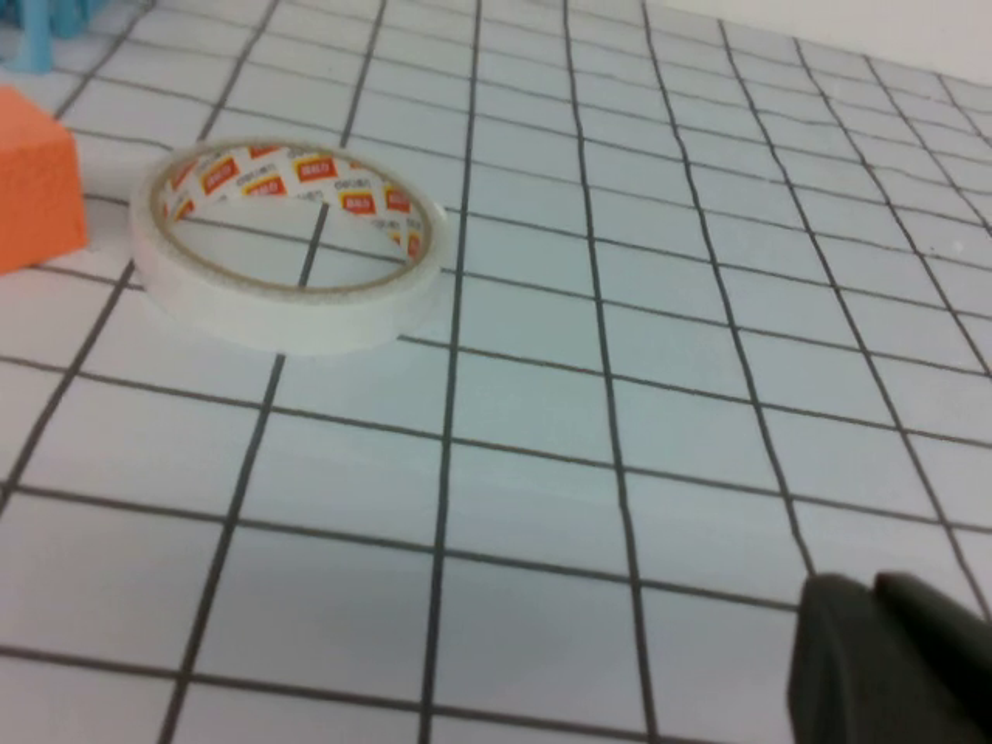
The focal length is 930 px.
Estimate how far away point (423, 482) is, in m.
0.24
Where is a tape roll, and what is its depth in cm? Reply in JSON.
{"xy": [250, 310], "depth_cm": 25.8}
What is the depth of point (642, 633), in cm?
22.4
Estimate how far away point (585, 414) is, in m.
0.28
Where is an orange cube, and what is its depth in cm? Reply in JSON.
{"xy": [42, 216], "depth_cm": 26.3}
